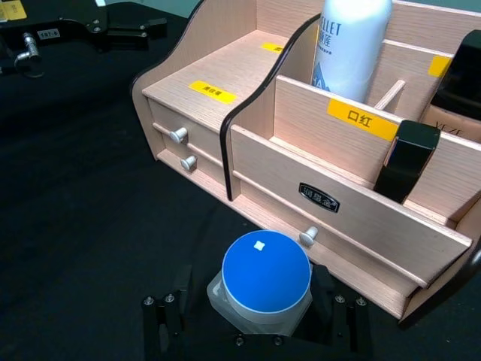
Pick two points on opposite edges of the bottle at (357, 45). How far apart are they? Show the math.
Physical size ≈ 4.2 cm
Edges: (319, 34), (379, 52)
Size in the image = sqrt((379 - 319)^2 + (52 - 34)^2) = 63 px
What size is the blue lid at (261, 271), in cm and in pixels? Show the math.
Physical size ≈ 5.2 cm
Edges: (222, 271), (310, 271)
Size in the image = 310 - 222 = 88 px
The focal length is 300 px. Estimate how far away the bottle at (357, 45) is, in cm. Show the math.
Distance = focal length * physical size / size in the image = 300 * 4.2 / 63 = 20.0 cm
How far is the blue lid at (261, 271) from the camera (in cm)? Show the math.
Distance = focal length * physical size / size in the image = 300 * 5.2 / 88 = 17.7 cm
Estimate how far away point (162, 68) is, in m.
0.281
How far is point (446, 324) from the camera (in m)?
0.201
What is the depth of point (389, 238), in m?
0.175
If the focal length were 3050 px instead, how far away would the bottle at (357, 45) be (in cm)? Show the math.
Distance = focal length * physical size / size in the image = 3050 * 4.2 / 63 = 203.3 cm
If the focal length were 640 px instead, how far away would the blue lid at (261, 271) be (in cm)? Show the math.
Distance = focal length * physical size / size in the image = 640 * 5.2 / 88 = 37.8 cm
